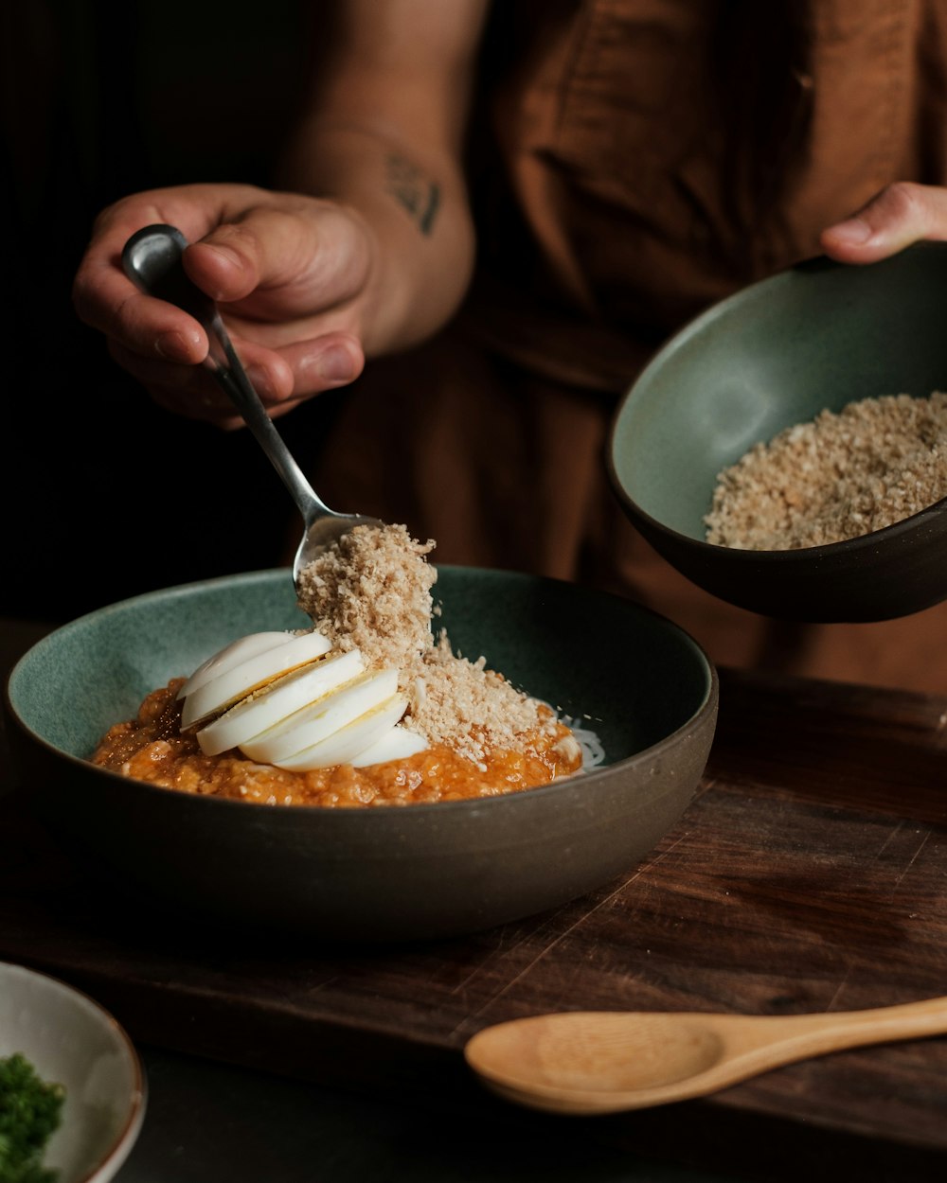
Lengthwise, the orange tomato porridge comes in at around 144 mm.
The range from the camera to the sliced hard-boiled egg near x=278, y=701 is 583 mm.
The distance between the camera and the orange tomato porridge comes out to 580 mm.
